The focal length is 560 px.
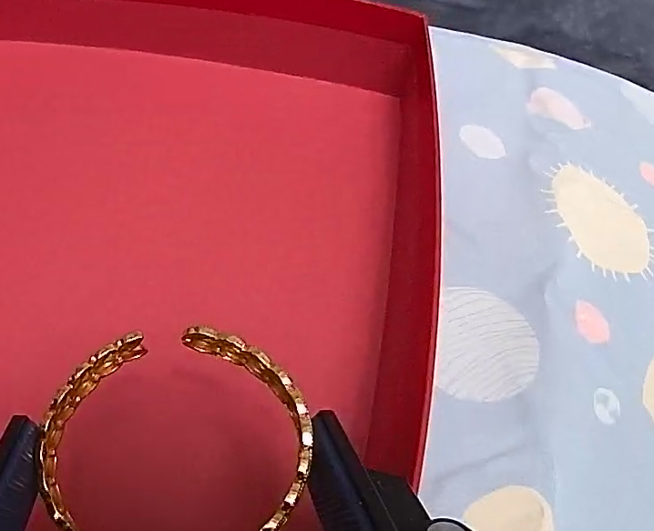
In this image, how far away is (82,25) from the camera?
0.819 ft

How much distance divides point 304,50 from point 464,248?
11.7 cm

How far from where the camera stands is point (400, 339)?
0.537 feet

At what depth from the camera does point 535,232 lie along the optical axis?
0.233m

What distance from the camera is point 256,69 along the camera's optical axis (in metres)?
0.265

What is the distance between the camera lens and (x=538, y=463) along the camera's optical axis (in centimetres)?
17.0

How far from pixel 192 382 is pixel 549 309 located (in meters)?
0.137

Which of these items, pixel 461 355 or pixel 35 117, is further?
pixel 35 117

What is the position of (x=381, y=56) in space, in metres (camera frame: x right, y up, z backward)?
(0.029, 0.097, -0.253)

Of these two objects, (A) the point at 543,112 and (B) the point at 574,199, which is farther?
(A) the point at 543,112

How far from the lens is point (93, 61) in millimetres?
255

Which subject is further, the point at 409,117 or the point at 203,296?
the point at 409,117

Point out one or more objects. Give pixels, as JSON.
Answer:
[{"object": "open gold chain cuff", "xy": [176, 454]}]

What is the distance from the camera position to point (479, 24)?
70.7cm

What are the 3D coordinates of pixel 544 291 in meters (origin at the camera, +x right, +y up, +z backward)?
(0.088, -0.009, -0.214)

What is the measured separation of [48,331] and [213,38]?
0.534 ft

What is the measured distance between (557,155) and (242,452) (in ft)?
0.707

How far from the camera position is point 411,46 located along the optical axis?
0.245m
